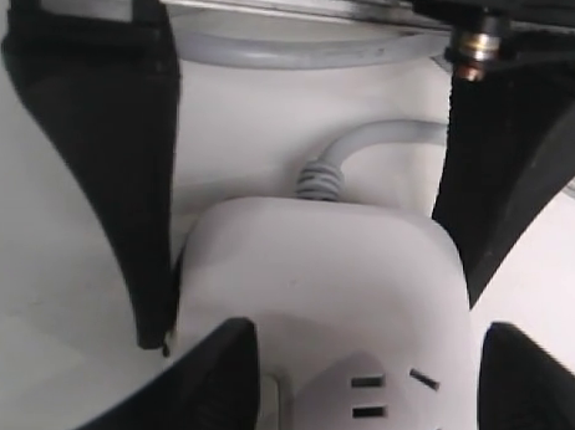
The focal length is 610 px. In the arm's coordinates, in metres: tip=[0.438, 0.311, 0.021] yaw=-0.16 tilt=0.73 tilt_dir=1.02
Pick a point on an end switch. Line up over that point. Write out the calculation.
End switch: pixel (268, 420)
Where the gripper would land: (342, 401)
Gap right in the picture ≈ -0.016 m
Gap up in the picture ≈ -0.004 m
Picture right, in the arm's axes = (cos(yaw), sin(yaw)) = (cos(-0.16), sin(-0.16)) = (0.987, -0.159)
Picture up, in the arm's axes = (-sin(yaw), cos(yaw)) = (0.159, 0.987)
Move = gap right * picture right + gap up * picture up = -0.016 * (0.987, -0.159) + (-0.004) * (0.159, 0.987) = (-0.016, -0.001) m
New position = tip + move = (0.438, 0.311) + (-0.016, -0.001) = (0.422, 0.310) m
Length of the move = sqrt((-0.016)^2 + (-0.001)^2) = 0.016 m
Lined up already (within 0.02 m)? 0.016 < 0.02, so yes
